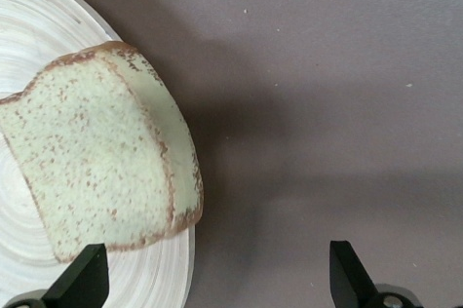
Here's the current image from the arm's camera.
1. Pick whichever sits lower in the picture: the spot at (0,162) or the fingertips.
the fingertips
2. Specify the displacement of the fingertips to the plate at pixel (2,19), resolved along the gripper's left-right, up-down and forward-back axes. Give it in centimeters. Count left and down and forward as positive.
[+13.6, -10.9, +7.8]
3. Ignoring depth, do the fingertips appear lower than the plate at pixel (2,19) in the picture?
yes
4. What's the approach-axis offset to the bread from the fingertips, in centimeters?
2.4
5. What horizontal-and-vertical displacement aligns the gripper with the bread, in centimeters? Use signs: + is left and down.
[+6.0, -4.9]
